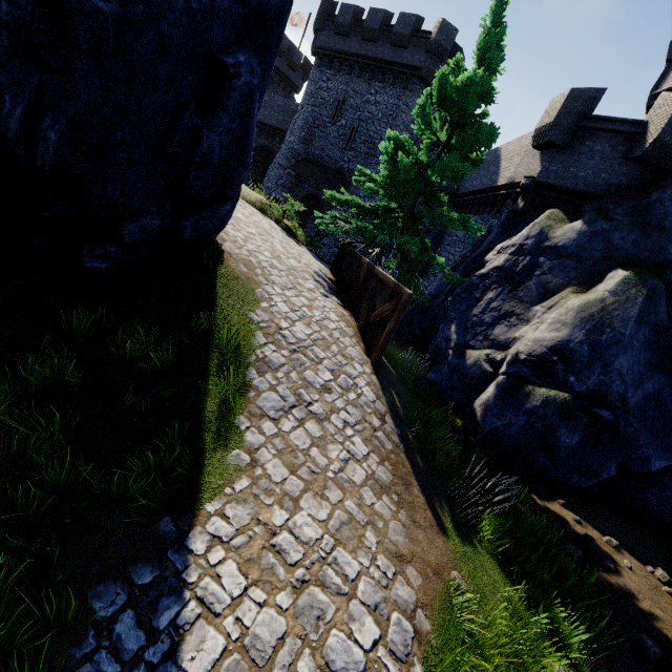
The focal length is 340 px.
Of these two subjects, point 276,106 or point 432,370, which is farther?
point 276,106

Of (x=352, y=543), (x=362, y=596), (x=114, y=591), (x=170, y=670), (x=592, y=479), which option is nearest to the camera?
(x=170, y=670)

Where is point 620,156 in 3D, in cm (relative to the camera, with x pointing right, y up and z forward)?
(1021, 644, 1208)

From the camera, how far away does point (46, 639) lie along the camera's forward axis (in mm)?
2740

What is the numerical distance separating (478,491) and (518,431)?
2764mm

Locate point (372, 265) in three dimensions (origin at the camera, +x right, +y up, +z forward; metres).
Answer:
(1.05, 2.06, 9.76)

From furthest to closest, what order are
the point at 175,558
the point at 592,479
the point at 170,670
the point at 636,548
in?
the point at 592,479 → the point at 636,548 → the point at 175,558 → the point at 170,670

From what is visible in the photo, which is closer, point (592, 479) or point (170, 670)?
point (170, 670)

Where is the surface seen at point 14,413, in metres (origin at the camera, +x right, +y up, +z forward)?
(-3.97, -0.95, 4.15)

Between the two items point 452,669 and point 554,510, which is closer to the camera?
point 452,669

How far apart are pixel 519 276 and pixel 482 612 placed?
33.1ft

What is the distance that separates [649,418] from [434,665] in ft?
28.6

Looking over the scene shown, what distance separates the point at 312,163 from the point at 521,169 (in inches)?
697

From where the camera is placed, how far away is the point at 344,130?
2662 cm

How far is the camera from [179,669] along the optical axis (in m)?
2.87

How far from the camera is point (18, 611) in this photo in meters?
2.69

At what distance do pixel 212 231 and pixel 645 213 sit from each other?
525 inches

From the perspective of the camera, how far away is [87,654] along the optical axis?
275 cm

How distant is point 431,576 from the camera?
4477 mm

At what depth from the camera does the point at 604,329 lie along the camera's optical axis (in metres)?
9.14

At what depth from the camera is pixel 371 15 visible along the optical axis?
23.8m

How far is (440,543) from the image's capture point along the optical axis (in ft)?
16.7

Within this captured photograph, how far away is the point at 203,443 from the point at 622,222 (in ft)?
45.1
